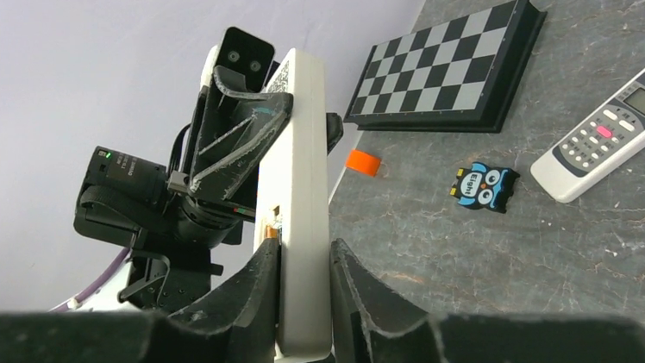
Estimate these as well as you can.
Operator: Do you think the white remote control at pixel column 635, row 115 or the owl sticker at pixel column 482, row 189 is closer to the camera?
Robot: Should be the white remote control.
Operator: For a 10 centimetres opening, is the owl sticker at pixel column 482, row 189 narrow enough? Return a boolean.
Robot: True
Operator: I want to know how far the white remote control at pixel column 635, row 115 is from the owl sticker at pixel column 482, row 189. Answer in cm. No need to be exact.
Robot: About 15 centimetres apart.
